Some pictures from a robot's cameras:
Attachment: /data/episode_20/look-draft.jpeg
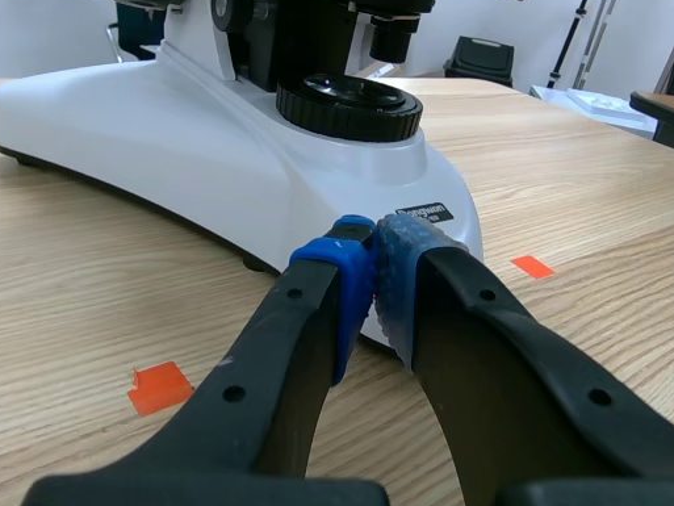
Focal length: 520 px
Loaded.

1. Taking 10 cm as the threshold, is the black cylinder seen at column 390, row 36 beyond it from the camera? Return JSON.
{"answer": true}
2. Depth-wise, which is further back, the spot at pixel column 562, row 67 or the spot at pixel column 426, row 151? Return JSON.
{"answer": "spot at pixel column 562, row 67"}
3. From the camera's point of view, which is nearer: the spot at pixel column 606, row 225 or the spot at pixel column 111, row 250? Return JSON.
{"answer": "spot at pixel column 111, row 250"}
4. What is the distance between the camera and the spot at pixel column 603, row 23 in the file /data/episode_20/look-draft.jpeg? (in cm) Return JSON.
{"answer_cm": 228.1}
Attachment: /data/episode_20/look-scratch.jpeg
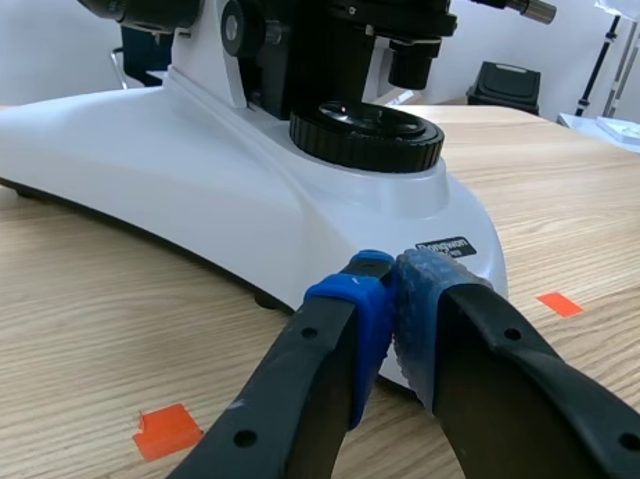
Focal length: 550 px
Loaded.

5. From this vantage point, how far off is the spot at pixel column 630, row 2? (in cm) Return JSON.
{"answer_cm": 210.3}
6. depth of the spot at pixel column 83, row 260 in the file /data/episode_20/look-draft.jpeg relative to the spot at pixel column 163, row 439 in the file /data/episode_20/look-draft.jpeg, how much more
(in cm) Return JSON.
{"answer_cm": 17.2}
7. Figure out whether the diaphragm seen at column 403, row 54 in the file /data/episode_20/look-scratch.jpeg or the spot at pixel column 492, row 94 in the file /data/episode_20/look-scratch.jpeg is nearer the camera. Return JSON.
{"answer": "diaphragm seen at column 403, row 54 in the file /data/episode_20/look-scratch.jpeg"}
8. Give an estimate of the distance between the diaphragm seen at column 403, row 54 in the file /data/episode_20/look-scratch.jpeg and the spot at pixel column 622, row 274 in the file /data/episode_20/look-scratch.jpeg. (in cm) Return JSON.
{"answer_cm": 21.5}
